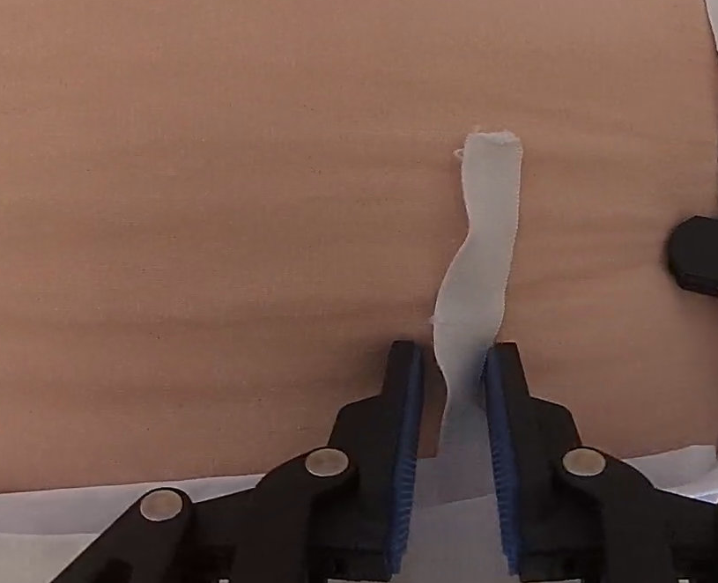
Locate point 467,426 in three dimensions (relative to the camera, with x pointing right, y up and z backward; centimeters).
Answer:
(2.3, -3.1, -11.8)

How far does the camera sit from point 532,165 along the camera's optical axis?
122 mm

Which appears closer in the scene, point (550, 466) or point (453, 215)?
point (550, 466)

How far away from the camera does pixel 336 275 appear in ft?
0.381

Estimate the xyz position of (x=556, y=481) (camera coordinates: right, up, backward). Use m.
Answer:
(0.029, -0.030, -0.076)

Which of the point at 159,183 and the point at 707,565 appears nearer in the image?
the point at 707,565

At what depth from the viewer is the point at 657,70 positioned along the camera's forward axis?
0.417 feet

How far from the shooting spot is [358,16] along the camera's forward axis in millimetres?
118

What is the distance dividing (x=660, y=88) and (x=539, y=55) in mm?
39

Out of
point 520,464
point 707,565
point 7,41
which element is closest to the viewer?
point 707,565

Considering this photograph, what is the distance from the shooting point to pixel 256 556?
65mm

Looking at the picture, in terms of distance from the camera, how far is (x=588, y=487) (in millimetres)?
71

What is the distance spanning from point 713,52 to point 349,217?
4.92 inches

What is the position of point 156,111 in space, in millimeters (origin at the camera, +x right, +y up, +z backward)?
(-47, 39, -112)

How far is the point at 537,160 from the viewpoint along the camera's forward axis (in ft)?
0.399

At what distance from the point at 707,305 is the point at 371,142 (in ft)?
0.330

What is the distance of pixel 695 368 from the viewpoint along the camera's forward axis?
0.126 metres

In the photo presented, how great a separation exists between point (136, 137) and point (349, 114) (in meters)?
0.049

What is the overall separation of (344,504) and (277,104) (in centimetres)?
8.4

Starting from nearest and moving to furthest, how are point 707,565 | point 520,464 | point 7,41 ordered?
point 707,565
point 520,464
point 7,41

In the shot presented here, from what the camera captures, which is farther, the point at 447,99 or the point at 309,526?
the point at 447,99

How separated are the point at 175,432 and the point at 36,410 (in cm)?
3.5

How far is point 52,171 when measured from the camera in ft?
0.358
